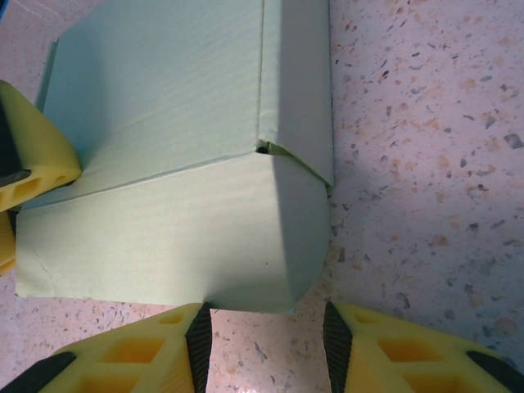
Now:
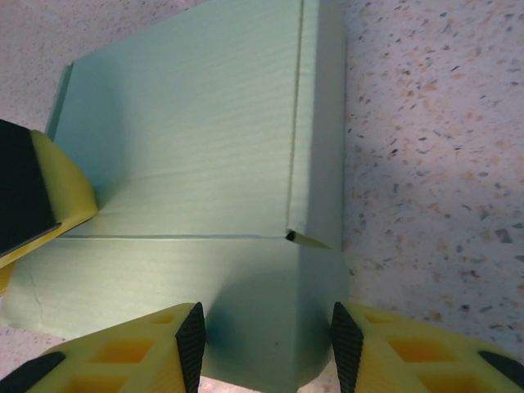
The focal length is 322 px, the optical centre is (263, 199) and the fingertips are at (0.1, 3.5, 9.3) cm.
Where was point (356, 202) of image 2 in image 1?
[347, 133]
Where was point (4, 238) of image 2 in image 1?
out of view
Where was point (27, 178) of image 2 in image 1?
out of view
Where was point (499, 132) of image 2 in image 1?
[502, 30]
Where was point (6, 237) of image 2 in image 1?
out of view
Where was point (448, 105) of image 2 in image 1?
[442, 13]
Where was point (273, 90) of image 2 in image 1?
[240, 8]
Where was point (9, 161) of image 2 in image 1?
out of view
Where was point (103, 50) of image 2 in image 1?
[82, 21]
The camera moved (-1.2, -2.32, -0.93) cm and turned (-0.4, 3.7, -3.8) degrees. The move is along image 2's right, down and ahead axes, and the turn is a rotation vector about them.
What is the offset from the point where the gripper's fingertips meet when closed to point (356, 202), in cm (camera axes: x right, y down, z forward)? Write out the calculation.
In image 1: (347, 133)
Lens distortion: small
Without the rotation = (347, 133) rotated by (0.4, -3.7, 3.8) degrees = (329, 137)
Parallax in y = 137 - 202 = -65 px
Pixels from centre = 137 - 199 = -62 px
Depth = (focal length × move down - pixels from centre × move ahead) / parallax = (322 × (-2.32) - (-62) × (-0.93)) / (-65) = (-747.04 - 57.66) / (-65) = -804.7 / (-65) = 12.4 cm
Right of the camera = (x - centre x) × depth / focal length = (356 - 263) × 12.4 / 322 = 3.6 cm
Down from the camera = (y - centre y) × depth / focal length = (202 - 199) × 12.4 / 322 = 0.1 cm
From the fingertips = (right, down, depth) - fingertips = (3.6, 0.1, 12.4) - (0.1, 3.5, 9.3) = (3.5, -3.4, 3.1) cm
Would the fingertips close on that exact spot? no
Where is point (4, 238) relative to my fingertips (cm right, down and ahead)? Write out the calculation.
In image 1: out of view, so can't triangulate
Estimated depth ≈ 9.1 cm
Right of the camera = (x - centre x) × depth / focal length = (4 - 263) × 9.1 / 322 = -7.3 cm
Down from the camera = (y - centre y) × depth / focal length = (238 - 199) × 9.1 / 322 = 1.1 cm
From the fingertips = (right, down, depth) - fingertips = (-7.3, 1.1, 9.1) - (0.1, 3.5, 9.3) = (-7.4, -2.4, -0.2) cm
Would the fingertips close on that exact spot? no
